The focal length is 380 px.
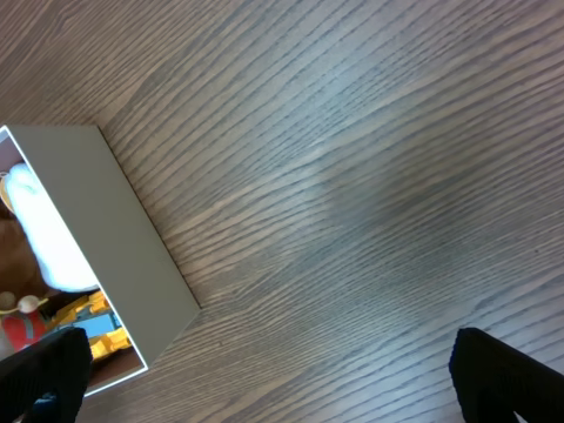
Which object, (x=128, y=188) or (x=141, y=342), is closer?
(x=141, y=342)

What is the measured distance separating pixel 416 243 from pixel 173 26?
25.3 cm

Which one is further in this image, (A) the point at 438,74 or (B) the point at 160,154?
(B) the point at 160,154

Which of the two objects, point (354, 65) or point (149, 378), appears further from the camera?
point (149, 378)

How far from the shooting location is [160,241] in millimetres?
335

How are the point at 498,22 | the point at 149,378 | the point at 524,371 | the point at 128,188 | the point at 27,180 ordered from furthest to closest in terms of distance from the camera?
the point at 149,378
the point at 128,188
the point at 27,180
the point at 498,22
the point at 524,371

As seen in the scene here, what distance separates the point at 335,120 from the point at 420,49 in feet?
0.24

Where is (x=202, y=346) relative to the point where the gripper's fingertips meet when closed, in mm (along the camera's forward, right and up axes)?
(258, -70, -91)

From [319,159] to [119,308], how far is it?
0.594ft

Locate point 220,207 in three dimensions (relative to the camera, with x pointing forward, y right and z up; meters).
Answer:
(0.320, -0.052, 0.004)

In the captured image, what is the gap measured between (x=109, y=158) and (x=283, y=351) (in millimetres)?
227

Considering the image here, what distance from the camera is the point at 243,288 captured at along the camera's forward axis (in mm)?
331

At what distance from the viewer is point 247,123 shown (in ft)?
0.98

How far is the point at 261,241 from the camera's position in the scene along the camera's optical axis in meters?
0.32

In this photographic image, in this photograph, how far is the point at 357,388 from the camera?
1.077 ft

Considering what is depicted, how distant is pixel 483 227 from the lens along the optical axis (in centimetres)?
28.0

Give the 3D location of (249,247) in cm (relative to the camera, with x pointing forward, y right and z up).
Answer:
(32.1, -2.7, -3.0)

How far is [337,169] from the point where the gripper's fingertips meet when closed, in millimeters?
214

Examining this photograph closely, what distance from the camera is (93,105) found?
0.32 meters

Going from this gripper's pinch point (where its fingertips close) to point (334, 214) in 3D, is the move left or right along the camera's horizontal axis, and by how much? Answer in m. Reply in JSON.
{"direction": "right", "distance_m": 0.045}

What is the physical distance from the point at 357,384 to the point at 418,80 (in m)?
0.25

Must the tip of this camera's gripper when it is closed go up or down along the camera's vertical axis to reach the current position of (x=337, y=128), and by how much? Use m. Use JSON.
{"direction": "up", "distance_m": 0.096}

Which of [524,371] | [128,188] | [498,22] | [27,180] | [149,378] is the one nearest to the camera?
[524,371]

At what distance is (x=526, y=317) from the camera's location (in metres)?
0.29

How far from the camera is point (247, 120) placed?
299 mm

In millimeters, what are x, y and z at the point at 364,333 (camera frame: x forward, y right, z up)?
(316, 68, -100)

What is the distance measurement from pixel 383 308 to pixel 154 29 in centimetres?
28.9
